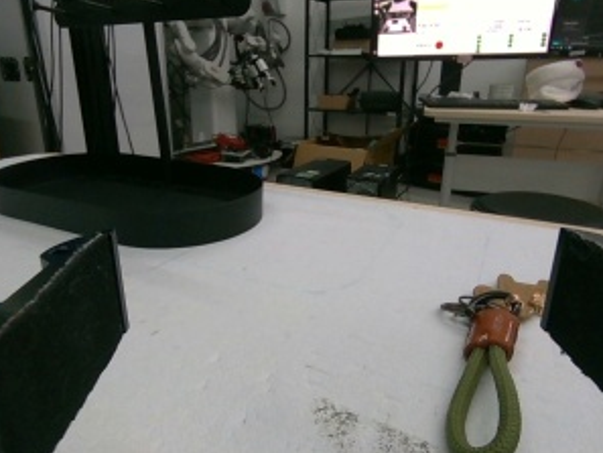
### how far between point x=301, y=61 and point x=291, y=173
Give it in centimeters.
181.1 centimeters.

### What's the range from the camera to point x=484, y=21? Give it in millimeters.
1539 millimeters.

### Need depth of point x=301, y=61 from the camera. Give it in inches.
129.3 inches.

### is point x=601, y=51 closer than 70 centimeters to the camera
No.

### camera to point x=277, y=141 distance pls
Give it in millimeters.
3457 millimeters.

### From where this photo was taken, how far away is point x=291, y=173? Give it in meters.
1.781 meters.

